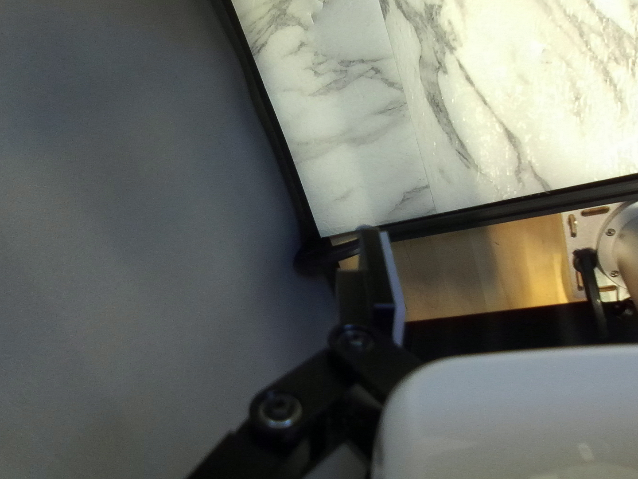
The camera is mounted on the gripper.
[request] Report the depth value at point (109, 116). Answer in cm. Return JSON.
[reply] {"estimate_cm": 39}
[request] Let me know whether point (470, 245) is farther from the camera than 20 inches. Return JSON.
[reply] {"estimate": true}
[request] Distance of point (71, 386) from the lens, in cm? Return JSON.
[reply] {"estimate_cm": 31}
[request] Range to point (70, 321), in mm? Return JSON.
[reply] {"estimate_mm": 321}
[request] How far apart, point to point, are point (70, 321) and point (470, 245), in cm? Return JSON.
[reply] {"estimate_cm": 46}
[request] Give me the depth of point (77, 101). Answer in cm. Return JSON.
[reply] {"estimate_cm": 36}
